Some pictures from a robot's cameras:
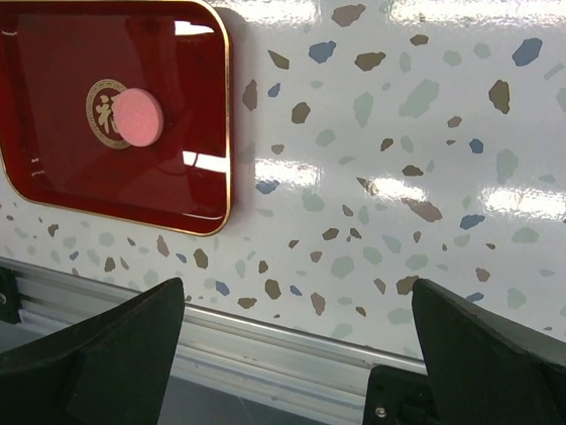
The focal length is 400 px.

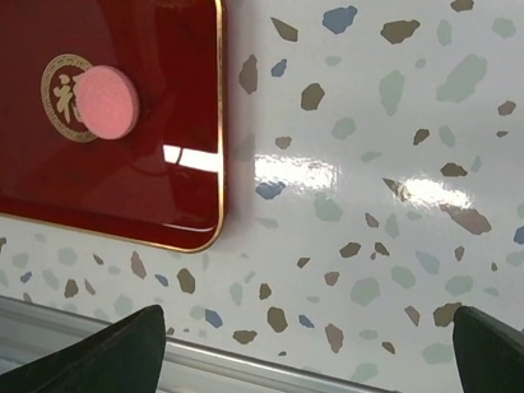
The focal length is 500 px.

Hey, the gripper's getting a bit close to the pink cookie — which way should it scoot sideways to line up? left
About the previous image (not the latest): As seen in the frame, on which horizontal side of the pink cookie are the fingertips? right
